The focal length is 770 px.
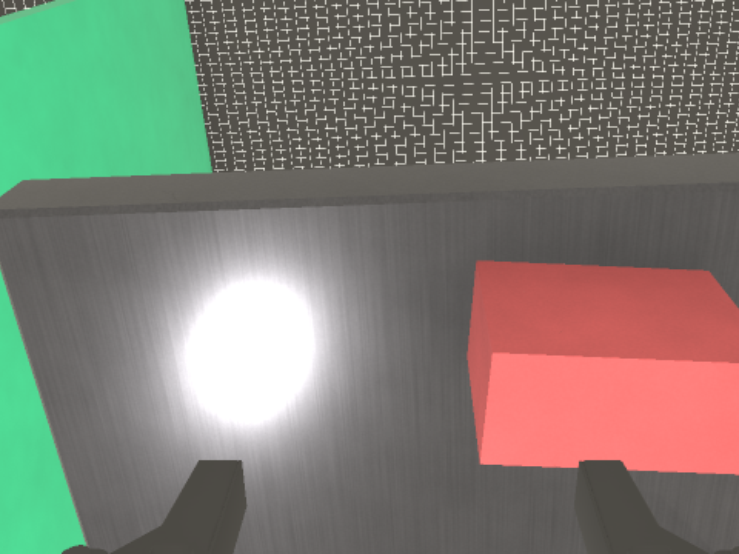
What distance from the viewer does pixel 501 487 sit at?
260mm

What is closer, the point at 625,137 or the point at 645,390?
the point at 645,390

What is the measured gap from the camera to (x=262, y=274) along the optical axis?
0.748 ft

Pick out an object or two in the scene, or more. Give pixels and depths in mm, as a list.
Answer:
- block (615, 368): 178 mm

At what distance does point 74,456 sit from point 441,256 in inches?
5.61

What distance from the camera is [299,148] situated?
100.0cm

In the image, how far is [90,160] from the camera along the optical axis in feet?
2.135

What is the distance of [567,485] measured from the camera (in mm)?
258

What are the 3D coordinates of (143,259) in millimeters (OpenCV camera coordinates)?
(-66, -5, 228)

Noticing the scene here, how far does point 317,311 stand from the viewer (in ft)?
0.763

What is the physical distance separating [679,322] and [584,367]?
0.110 feet

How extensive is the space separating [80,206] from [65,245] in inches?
0.50

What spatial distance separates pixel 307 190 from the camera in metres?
0.224

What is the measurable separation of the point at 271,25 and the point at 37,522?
0.623m

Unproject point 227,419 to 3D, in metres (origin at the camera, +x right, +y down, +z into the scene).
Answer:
(-0.046, 0.046, 0.252)

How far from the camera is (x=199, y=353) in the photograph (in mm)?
241

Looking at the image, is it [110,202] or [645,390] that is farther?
[110,202]
